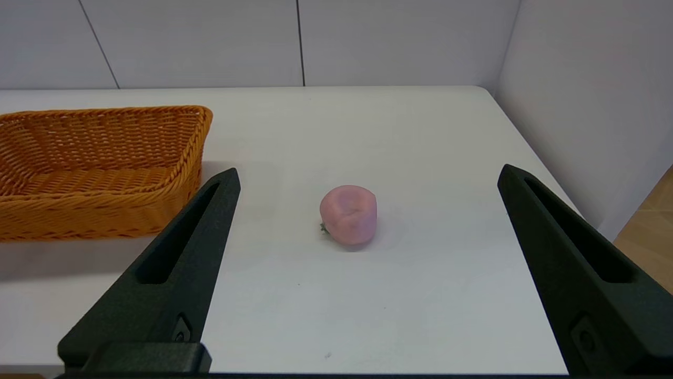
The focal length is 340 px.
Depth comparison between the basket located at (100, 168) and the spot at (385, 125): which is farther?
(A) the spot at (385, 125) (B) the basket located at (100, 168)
A

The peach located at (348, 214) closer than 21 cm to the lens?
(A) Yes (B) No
B

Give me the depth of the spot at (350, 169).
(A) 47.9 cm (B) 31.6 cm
A

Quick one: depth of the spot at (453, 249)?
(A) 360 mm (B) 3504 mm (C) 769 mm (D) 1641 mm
A

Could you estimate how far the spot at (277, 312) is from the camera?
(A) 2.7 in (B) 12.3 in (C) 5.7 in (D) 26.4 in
B

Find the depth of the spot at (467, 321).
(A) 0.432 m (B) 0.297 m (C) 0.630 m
B

